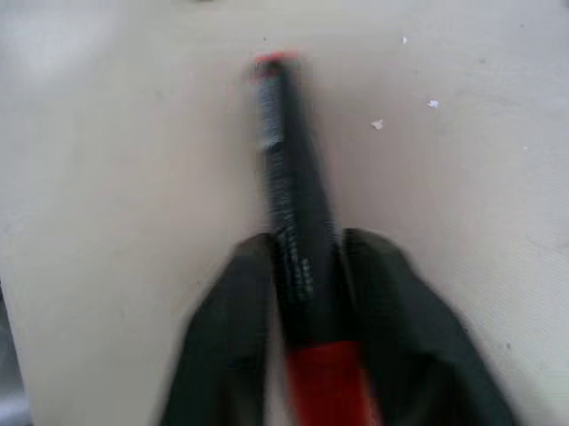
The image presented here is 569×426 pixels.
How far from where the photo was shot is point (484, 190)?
10.1 cm

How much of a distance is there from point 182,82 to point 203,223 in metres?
0.055

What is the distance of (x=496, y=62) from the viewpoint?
0.115 metres

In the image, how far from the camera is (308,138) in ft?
0.330

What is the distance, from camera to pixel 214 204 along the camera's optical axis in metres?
0.111

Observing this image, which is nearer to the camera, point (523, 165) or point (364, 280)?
point (364, 280)

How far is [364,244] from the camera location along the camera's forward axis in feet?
0.268

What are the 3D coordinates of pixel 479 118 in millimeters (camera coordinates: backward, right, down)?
(-109, 63, -29)

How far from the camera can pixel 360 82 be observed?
0.117 m

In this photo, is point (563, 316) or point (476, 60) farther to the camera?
point (476, 60)

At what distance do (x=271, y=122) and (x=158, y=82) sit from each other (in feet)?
0.186

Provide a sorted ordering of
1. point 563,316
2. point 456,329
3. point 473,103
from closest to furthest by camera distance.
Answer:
point 456,329, point 563,316, point 473,103

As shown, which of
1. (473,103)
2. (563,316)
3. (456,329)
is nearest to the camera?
(456,329)

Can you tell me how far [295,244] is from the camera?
0.300 feet

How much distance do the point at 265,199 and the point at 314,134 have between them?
26 millimetres

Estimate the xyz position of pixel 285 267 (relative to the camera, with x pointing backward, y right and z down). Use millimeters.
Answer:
(-91, 2, 14)

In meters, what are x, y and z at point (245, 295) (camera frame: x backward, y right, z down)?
(-0.072, -0.007, 0.017)

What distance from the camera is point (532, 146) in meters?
0.104

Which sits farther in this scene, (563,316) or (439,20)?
(439,20)

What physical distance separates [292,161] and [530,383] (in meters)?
0.081

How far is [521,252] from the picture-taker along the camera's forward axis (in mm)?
94

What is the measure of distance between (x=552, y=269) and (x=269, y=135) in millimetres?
84

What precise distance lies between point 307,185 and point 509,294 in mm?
61
